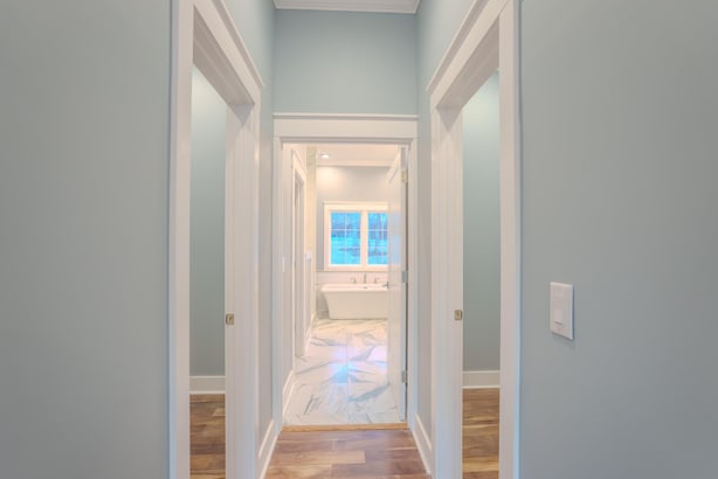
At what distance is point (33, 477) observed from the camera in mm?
527

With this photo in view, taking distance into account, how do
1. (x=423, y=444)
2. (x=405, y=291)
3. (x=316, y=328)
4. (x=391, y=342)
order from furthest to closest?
(x=316, y=328), (x=391, y=342), (x=405, y=291), (x=423, y=444)

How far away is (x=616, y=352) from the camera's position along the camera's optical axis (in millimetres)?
664

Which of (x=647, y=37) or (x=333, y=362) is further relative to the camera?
(x=333, y=362)

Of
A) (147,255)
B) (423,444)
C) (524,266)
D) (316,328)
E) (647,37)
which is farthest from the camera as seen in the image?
(316,328)

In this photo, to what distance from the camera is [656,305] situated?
580 mm

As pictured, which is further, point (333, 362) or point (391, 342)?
point (333, 362)

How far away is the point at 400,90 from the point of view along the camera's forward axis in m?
2.43

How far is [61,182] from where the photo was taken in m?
0.58

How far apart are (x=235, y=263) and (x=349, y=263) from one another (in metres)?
4.98

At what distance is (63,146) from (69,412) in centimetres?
45

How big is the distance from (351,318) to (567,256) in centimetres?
535

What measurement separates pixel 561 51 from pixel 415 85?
1.73 m

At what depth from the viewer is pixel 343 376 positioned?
11.3ft

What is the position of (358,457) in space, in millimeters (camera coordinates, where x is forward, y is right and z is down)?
(2145, -5, 1351)

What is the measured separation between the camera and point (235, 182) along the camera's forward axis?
1.76 meters

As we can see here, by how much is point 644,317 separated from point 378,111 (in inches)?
82.9

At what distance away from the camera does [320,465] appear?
2062 mm

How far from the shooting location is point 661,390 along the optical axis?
57cm

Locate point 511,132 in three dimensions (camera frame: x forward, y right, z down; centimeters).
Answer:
(103, 45, -31)

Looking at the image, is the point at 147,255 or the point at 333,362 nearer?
the point at 147,255

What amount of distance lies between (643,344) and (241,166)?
168 centimetres

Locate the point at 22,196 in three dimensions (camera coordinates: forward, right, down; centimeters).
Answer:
(51, -49, -6)
